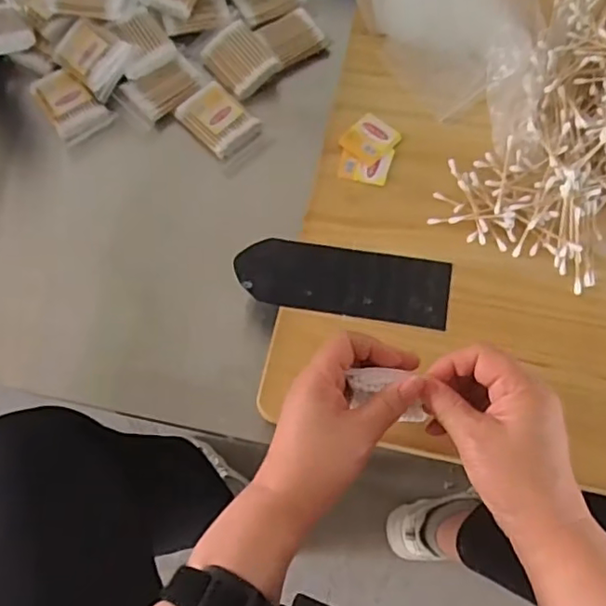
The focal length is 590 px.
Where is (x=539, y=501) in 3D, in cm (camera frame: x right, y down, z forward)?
(13.4, 11.2, 33.3)

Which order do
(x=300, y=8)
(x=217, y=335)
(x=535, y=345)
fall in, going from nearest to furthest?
1. (x=535, y=345)
2. (x=217, y=335)
3. (x=300, y=8)

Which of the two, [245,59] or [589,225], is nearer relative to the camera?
[589,225]

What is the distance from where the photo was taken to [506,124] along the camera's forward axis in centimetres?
51.8

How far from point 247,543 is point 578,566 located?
180 mm

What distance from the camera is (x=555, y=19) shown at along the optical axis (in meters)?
0.546

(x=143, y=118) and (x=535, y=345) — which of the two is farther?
(x=143, y=118)

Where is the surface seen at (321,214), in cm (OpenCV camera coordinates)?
(1.6, -7.8, 51.6)

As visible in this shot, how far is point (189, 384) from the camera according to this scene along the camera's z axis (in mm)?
547

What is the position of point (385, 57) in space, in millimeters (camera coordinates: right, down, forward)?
(80, -238, 570)

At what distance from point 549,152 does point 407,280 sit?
0.537ft

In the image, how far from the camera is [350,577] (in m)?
0.876

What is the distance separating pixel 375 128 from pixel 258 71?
15.0 centimetres

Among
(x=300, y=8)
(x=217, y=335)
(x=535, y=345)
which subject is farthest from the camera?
(x=300, y=8)

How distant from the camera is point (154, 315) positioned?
58.1cm

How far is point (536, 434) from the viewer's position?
0.344m

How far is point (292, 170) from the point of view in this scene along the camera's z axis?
61.8 cm

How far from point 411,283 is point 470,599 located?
573 mm

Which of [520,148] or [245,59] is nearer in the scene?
[520,148]

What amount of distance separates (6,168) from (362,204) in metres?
0.546

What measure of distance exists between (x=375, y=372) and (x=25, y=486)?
0.300 metres

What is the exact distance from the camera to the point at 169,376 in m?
0.552

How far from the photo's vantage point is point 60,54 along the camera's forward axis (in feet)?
1.970
